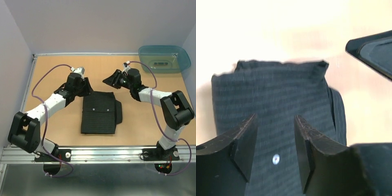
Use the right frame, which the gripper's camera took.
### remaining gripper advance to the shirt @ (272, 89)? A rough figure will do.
about 81 millimeters

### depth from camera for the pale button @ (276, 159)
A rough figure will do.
about 246 millimeters

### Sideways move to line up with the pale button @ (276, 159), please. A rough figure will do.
right: 2 millimeters

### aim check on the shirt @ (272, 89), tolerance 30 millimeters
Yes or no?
no

